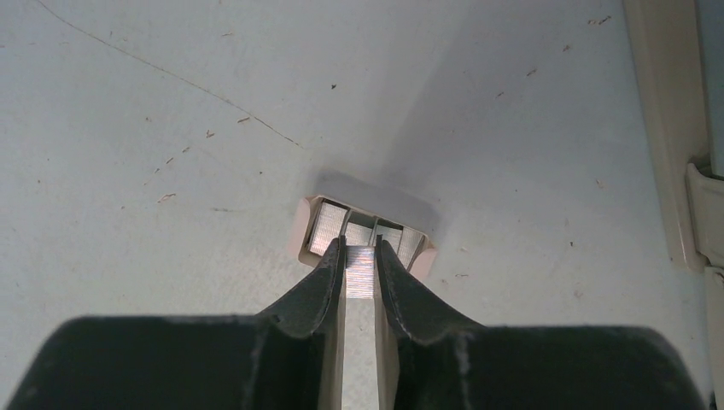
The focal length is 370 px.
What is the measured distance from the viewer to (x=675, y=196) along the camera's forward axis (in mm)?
151

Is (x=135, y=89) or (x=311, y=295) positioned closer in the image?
(x=311, y=295)

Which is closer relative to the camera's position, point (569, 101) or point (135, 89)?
point (569, 101)

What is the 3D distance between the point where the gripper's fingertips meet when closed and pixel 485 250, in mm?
64

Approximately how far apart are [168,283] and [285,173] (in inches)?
3.79

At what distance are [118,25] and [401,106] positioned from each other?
13.7 centimetres

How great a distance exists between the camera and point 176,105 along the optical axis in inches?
6.91

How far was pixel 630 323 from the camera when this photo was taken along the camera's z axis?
0.17m

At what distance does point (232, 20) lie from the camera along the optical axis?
16.1 cm

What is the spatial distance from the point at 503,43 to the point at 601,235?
3.77 inches

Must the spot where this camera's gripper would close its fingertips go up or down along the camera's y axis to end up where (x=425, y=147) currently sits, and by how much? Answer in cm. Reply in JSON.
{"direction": "up", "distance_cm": 4.3}

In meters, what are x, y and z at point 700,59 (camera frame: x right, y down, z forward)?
(0.118, -0.051, 0.128)

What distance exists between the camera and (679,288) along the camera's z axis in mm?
167

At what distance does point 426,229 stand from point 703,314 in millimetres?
134

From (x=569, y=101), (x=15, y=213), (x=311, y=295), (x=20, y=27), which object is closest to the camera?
(x=311, y=295)

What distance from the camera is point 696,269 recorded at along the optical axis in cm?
15.7

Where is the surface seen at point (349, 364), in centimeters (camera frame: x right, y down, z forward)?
(-0.9, 8.8, 20.3)

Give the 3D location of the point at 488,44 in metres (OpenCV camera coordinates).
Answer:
(0.051, -0.066, 0.151)

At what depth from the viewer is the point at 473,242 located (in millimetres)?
175

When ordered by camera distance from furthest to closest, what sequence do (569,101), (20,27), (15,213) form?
(15,213) > (20,27) > (569,101)

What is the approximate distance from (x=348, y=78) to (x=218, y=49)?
61 mm

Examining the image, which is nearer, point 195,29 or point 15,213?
point 195,29

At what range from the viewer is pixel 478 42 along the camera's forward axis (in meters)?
0.15

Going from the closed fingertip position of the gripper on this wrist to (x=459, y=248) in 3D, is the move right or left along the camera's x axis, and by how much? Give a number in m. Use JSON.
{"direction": "right", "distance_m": 0.047}

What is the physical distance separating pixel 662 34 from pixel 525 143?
59 mm

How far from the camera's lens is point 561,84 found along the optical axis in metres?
0.15

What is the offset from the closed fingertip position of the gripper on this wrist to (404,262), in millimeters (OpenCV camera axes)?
(20, 10, 22)
